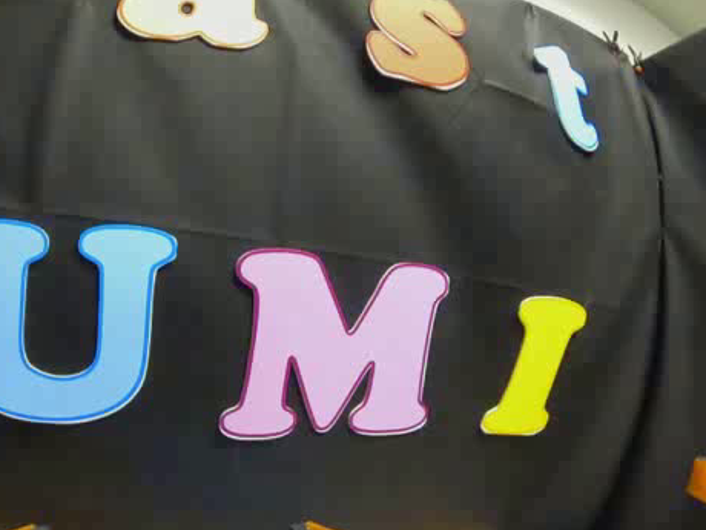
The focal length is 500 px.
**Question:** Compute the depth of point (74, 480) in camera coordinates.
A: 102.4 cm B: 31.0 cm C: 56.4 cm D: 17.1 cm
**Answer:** C

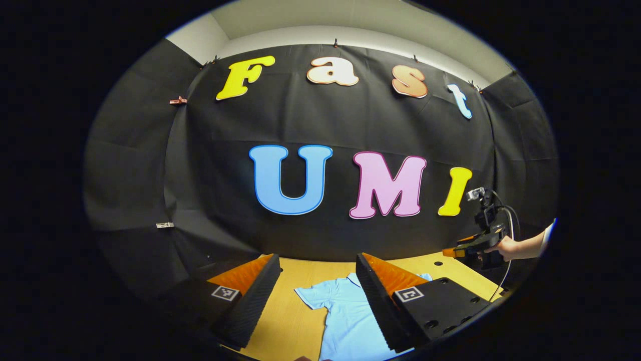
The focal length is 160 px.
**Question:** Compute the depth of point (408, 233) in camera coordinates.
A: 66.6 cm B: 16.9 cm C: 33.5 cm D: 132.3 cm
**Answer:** A

